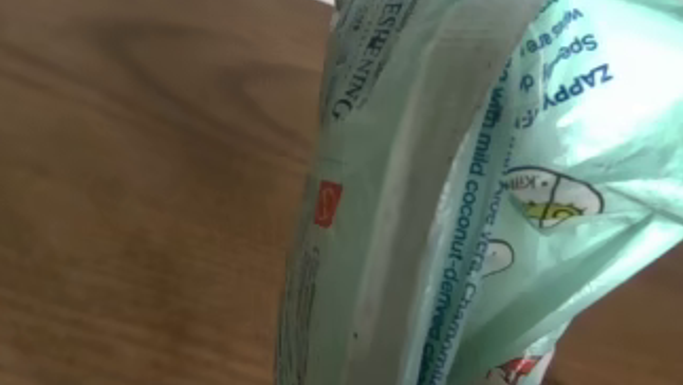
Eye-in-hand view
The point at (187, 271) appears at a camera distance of 41.2cm.
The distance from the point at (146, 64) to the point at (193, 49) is 3.6cm.
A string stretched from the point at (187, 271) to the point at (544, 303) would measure 33.4cm.
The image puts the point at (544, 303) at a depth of 10.3cm.
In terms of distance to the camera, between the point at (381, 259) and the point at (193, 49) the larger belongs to the point at (193, 49).
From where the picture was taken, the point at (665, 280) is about 55.6cm away.
